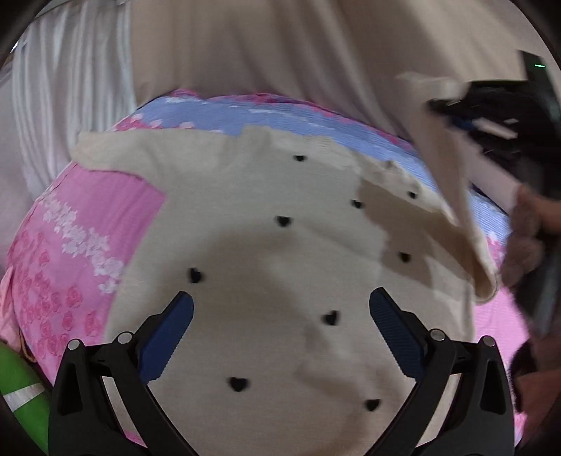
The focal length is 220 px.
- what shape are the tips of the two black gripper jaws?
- They narrow to blunt, angled points.
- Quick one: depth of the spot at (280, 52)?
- 395 mm
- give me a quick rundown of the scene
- A cream garment with small dark motifs is spread out on a pink and blue patterned cloth. Two black gripper jaws reach in from the bottom, and a blurry hand with a dark device is at the right. Pale drapes hang at the upper left.
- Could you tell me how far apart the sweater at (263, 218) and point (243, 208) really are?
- 31 mm
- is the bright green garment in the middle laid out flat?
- The garment in the middle is cream, not green, and it's spread out mostly flat.
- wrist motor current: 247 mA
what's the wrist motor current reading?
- 247 mA
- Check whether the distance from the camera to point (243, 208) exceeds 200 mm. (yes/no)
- yes
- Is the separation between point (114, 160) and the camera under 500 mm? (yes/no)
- yes
